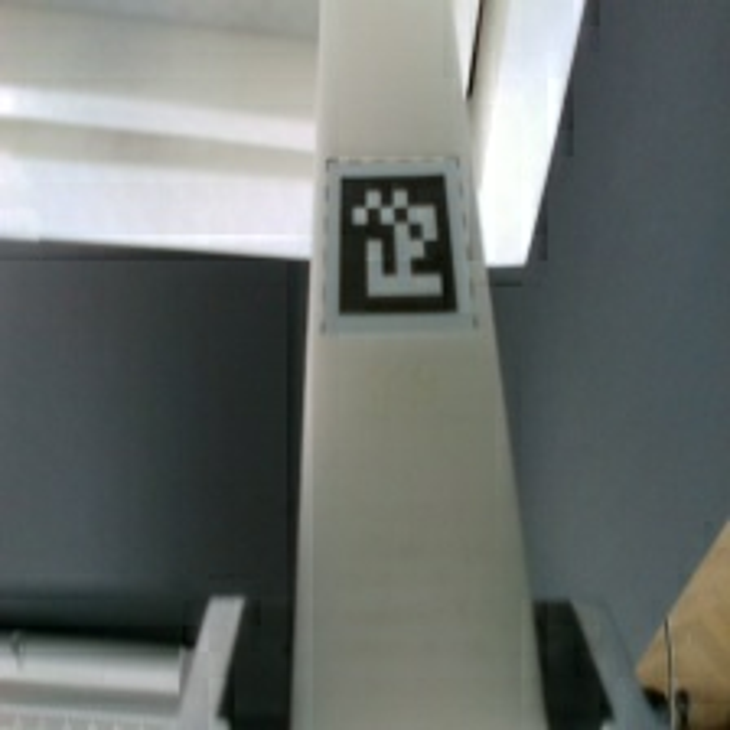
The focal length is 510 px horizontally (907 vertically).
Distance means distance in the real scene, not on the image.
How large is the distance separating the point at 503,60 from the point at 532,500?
0.19 metres

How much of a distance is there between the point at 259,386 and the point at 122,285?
69 millimetres

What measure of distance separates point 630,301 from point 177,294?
20.7 cm

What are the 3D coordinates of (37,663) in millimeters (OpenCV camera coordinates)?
(-261, 134, 404)

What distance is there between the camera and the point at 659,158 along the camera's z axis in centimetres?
20.1

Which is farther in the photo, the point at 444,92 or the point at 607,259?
the point at 607,259

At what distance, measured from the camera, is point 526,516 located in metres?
0.32

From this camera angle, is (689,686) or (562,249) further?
(689,686)

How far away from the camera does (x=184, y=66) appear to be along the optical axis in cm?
16.5

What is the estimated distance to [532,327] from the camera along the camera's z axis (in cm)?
24.4

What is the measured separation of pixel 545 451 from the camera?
0.29m

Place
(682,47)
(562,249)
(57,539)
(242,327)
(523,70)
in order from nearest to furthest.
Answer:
(523,70) < (682,47) < (562,249) < (242,327) < (57,539)

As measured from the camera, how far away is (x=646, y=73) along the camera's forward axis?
185mm

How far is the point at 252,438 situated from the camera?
0.29 m

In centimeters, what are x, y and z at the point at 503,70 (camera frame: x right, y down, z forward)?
(4.0, -4.9, 15.4)

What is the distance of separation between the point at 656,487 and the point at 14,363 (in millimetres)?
351

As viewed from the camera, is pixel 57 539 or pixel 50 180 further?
pixel 57 539

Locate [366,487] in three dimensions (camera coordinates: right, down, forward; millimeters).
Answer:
(-1, 10, 75)

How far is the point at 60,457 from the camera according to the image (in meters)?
0.30

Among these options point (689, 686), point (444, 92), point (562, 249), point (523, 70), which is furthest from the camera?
point (689, 686)

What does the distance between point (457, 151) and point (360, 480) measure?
0.143 ft

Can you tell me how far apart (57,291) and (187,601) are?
183 millimetres

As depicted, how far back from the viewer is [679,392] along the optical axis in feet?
0.86
